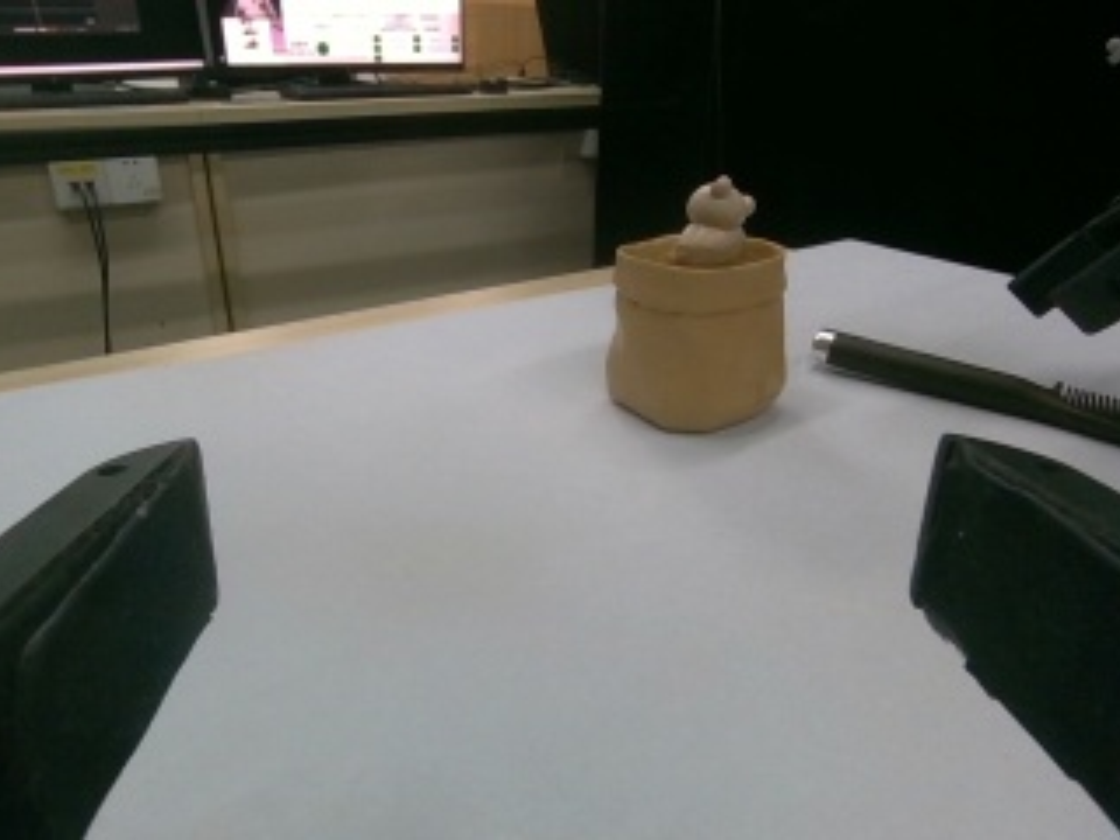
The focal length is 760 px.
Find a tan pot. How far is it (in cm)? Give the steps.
Location: (694, 362)
Opposite edges: (617, 332), (782, 332)
Apparent span = 782 - 617 = 165 px
Physical span ≈ 7.4 cm
Depth = focal length · physical span / apparent span = 760 · 7.4 / 165 = 34.1 cm
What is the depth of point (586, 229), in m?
1.791
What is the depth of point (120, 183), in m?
1.299
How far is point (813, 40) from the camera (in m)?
1.231
